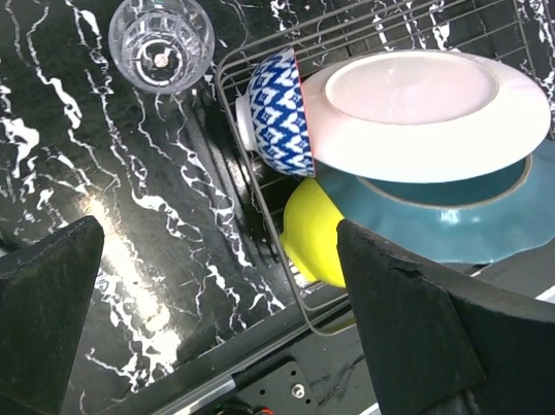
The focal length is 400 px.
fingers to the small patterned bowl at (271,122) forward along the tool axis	15.1 centimeters
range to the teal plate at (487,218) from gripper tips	23.4 centimeters
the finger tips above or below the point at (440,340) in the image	above
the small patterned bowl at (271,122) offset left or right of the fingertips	3.6 centimeters to the right
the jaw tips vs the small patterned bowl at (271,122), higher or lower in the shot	lower
